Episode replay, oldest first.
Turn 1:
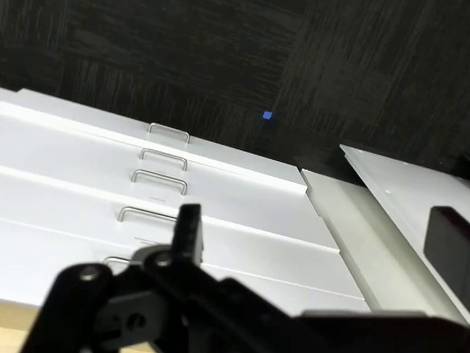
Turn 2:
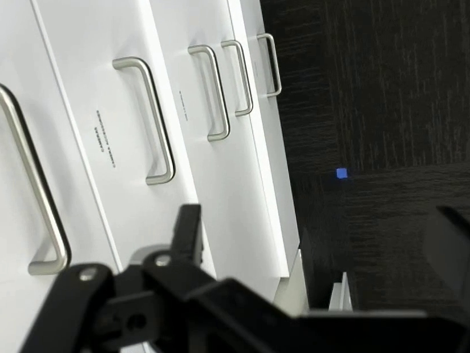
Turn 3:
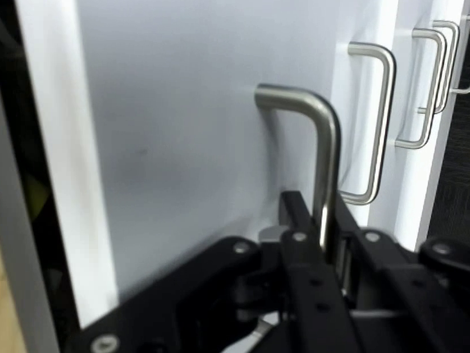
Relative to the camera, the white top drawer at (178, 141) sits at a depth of 12.0 cm.
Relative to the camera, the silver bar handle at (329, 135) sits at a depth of 13.3 cm.
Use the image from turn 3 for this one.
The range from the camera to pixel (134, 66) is 10.1 cm.
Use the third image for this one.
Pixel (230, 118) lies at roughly 14.2 cm from the camera.
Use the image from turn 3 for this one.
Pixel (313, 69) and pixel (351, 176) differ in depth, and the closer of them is pixel (313, 69).
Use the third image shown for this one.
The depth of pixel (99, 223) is 10.2 cm.
